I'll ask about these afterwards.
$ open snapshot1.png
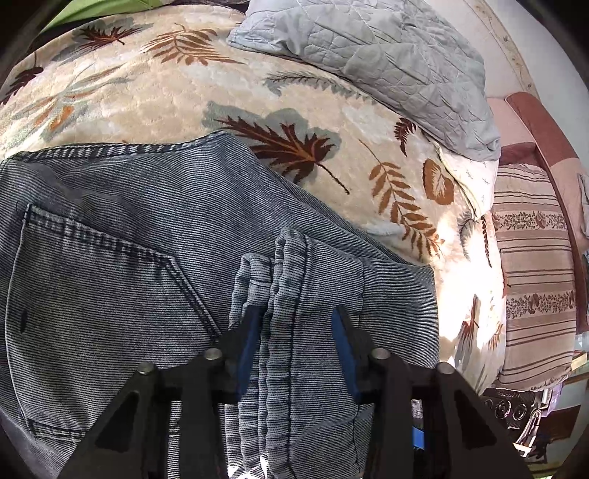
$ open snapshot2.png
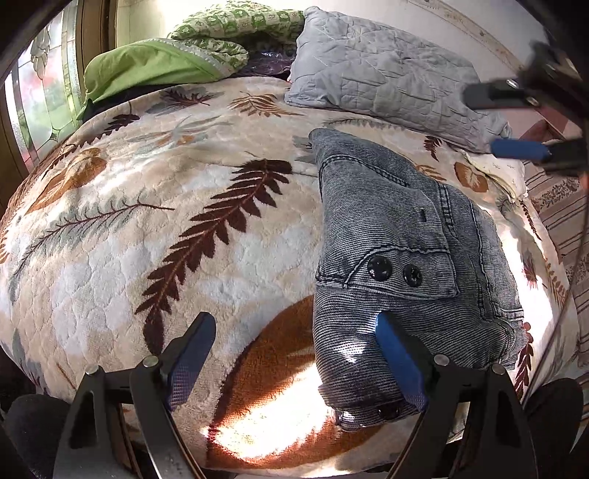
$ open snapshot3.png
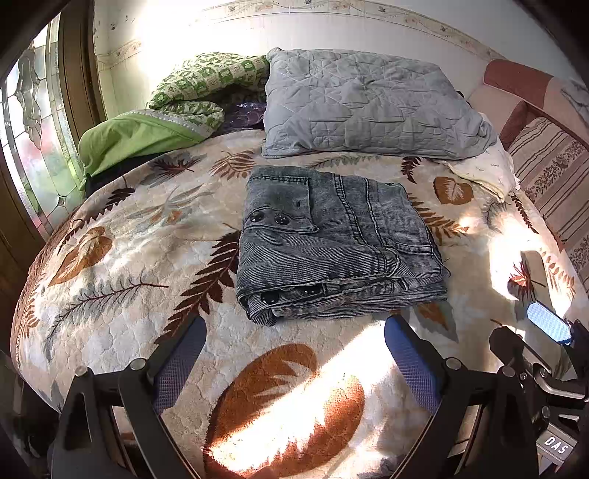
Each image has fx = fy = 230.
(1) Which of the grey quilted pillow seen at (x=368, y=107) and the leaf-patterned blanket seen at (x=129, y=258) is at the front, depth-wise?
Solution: leaf-patterned blanket
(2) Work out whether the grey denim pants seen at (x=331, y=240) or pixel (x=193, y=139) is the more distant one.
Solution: pixel (x=193, y=139)
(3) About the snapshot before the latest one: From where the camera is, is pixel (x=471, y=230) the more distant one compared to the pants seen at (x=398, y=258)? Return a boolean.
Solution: true
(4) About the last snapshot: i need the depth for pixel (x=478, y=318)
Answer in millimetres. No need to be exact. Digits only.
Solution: 184
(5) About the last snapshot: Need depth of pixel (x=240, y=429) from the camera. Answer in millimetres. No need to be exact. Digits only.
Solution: 136
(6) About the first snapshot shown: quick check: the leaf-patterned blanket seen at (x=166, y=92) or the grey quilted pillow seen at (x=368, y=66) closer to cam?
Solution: leaf-patterned blanket
